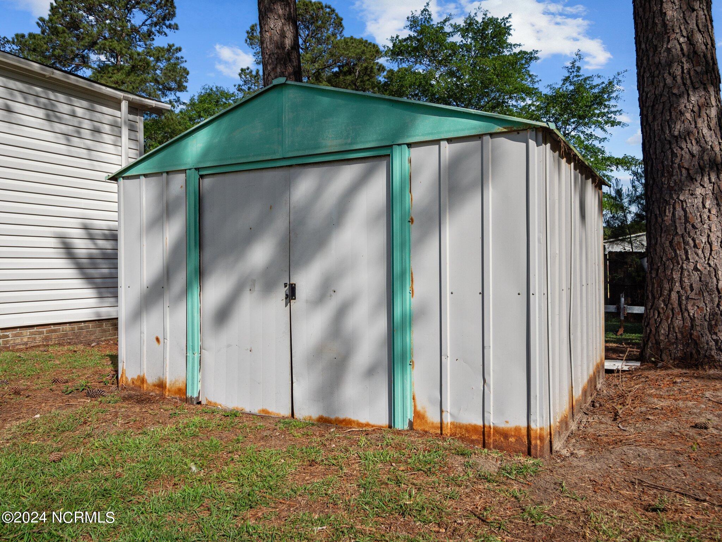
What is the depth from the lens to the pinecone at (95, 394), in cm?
405.1
